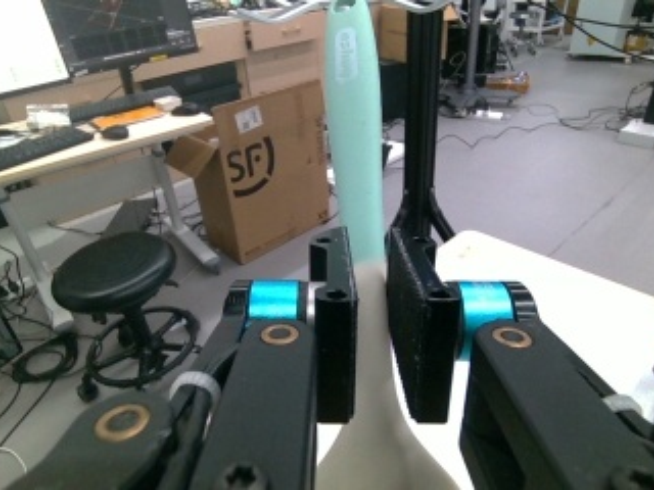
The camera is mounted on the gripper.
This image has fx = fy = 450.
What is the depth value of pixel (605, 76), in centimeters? approx. 414.9cm
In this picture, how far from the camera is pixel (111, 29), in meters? approx. 1.552m
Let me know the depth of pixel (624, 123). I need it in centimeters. approx. 310.3cm
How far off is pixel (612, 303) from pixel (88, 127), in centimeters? approx. 158.2cm
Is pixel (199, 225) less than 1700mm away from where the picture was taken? no
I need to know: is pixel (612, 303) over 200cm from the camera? no
